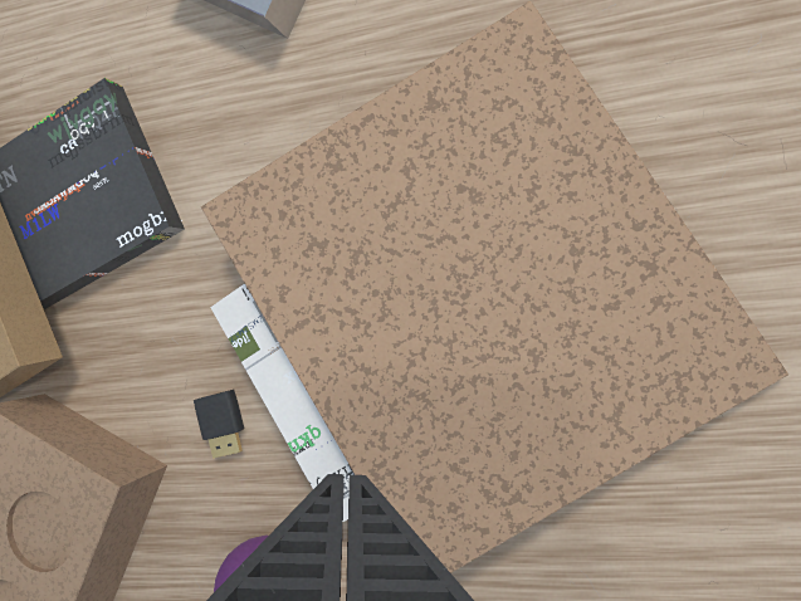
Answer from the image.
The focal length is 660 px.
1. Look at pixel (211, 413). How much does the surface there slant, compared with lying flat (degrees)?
0
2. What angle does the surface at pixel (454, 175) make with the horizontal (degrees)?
12
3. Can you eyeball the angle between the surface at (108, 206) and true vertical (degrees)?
90
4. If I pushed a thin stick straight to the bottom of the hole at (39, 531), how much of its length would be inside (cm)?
0.3
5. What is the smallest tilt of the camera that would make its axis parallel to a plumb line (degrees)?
13
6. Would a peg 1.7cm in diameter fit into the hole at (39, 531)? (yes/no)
Yes.
